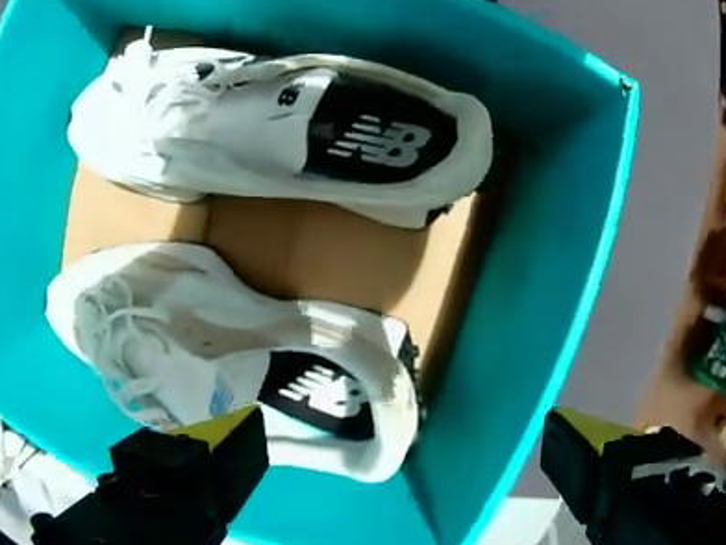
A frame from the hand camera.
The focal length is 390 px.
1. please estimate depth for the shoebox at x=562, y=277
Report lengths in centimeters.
Around 17.8 centimeters.
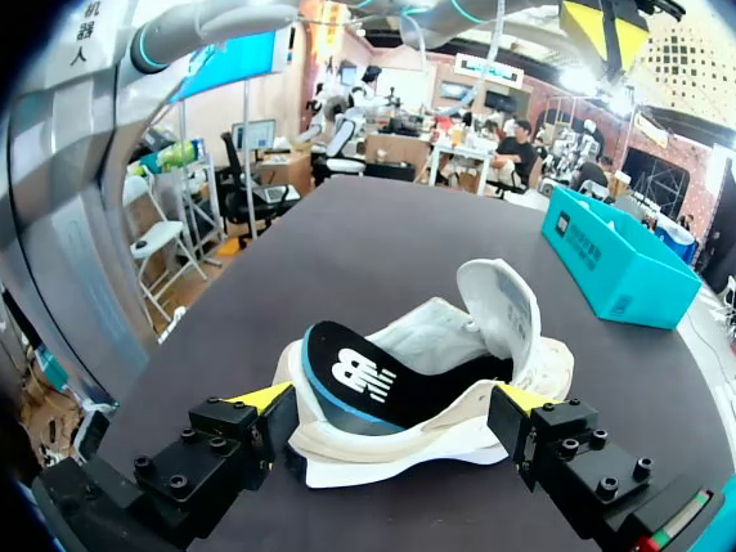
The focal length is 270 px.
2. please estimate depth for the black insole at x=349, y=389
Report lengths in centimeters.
Around 14.4 centimeters.
